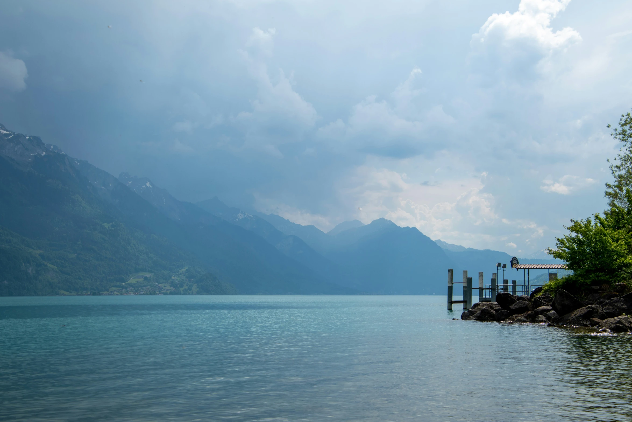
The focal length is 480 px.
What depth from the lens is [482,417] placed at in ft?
50.5

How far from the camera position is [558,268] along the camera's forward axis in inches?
1923

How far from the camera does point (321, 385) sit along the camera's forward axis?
2080cm

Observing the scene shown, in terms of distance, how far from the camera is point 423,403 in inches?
685

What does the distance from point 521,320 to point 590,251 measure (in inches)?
404

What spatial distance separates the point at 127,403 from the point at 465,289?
2526 inches

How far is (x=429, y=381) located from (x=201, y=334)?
29.8m

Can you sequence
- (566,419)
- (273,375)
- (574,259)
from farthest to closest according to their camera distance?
(574,259) → (273,375) → (566,419)

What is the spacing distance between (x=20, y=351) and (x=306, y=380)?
23.4 meters

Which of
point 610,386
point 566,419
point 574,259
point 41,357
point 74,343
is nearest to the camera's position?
point 566,419

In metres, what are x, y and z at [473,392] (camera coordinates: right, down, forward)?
(6.26, 7.22, 19.19)

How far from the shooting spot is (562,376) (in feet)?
72.7

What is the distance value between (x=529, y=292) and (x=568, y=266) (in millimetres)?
29585

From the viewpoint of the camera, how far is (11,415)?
633 inches

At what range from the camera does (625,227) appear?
51.8 metres

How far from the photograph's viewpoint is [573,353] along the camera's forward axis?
29.1 meters

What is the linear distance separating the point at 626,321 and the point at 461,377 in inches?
964

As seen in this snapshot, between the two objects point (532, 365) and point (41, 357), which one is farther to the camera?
point (41, 357)

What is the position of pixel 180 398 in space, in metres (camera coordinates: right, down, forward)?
(-5.18, 7.17, 18.47)

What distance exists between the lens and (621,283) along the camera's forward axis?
44.7 m

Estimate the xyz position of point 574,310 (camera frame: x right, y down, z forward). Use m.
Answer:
(25.02, 9.57, 46.62)

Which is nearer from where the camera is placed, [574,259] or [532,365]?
[532,365]
